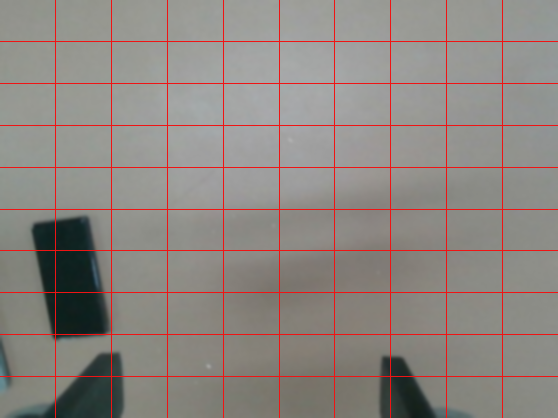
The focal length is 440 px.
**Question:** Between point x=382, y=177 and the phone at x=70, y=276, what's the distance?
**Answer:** Approximately 0.418 metres.

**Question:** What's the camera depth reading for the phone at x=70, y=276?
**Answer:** Approximately 0.567 metres.

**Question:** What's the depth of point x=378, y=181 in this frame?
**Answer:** Approximately 0.549 metres.

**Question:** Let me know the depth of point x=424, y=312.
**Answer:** Approximately 0.567 metres.

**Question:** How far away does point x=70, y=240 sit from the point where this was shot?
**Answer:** Approximately 0.560 metres.

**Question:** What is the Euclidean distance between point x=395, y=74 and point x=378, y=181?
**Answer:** Approximately 0.133 metres.

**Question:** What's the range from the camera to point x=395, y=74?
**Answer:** Approximately 0.531 metres.

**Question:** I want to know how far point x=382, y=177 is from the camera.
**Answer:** Approximately 0.548 metres.

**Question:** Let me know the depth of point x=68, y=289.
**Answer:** Approximately 0.569 metres.

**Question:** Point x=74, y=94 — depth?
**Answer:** Approximately 0.543 metres.

